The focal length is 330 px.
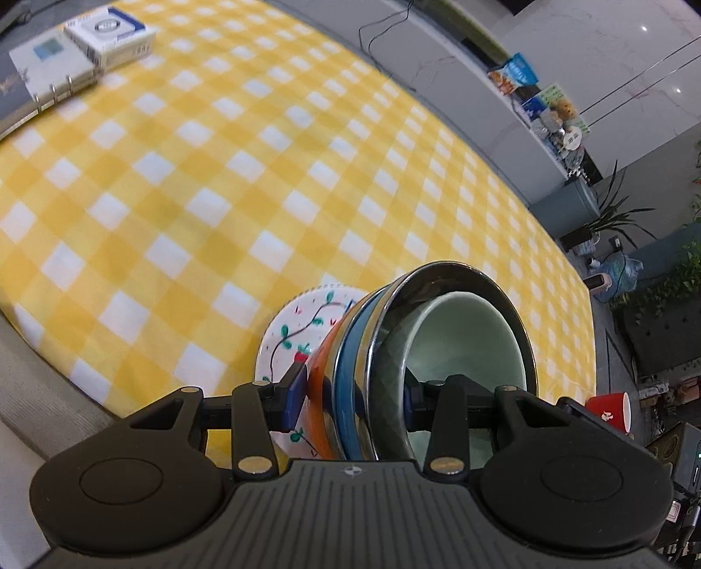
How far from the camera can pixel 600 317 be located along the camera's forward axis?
6.188 ft

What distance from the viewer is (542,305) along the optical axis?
1.564ft

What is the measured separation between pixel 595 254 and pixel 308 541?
2.646 metres

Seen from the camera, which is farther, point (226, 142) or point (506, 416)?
point (226, 142)

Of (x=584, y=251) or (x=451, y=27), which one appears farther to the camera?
(x=584, y=251)

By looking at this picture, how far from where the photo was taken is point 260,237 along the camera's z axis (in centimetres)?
24.9

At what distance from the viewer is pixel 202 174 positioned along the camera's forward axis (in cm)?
23.7

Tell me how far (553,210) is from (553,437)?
180.0 cm

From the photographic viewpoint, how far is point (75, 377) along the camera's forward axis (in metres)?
0.143

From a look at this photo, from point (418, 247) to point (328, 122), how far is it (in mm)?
177

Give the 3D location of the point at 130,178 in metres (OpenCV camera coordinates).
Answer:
(-0.171, -0.088, 0.201)

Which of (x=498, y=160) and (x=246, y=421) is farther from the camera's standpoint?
(x=498, y=160)

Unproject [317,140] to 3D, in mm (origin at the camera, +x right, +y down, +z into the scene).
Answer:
(-35, -160, 321)

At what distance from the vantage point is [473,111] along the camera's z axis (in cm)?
136.4

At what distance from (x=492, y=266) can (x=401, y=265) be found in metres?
0.175

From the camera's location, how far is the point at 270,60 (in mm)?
333

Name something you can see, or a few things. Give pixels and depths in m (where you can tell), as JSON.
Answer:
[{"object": "ring binder", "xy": [44, 74]}, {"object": "yellow-and-white checked tablecloth", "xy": [218, 184], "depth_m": 0.242}, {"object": "red cup", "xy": [609, 404], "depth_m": 0.419}, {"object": "blue bowl", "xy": [350, 345], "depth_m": 0.125}, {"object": "white plate", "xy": [302, 315], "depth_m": 0.229}, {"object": "white box", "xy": [109, 34]}]

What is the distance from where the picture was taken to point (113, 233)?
0.184m
